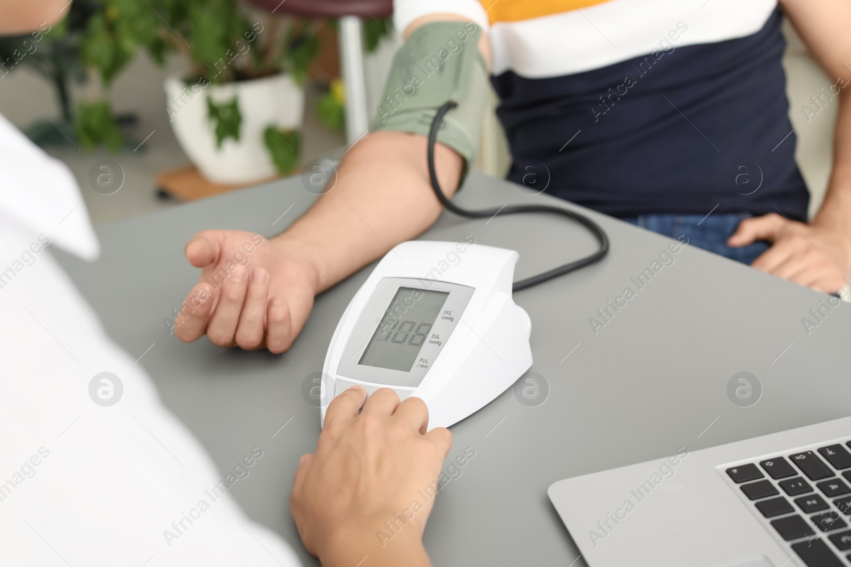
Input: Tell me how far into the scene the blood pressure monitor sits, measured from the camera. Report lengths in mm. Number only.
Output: 732
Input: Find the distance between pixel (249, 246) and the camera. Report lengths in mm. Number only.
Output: 815
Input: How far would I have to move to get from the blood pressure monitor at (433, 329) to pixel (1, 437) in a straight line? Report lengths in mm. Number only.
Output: 294
